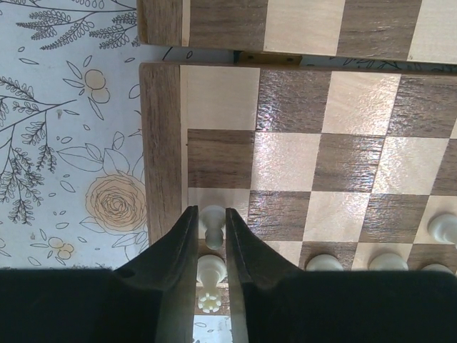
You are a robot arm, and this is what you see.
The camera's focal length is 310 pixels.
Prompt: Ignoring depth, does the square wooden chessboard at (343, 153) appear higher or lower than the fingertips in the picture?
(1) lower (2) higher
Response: 2

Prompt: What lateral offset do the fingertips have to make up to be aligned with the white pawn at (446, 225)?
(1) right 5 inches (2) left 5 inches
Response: 1

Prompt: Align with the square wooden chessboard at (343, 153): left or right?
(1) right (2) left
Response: 1

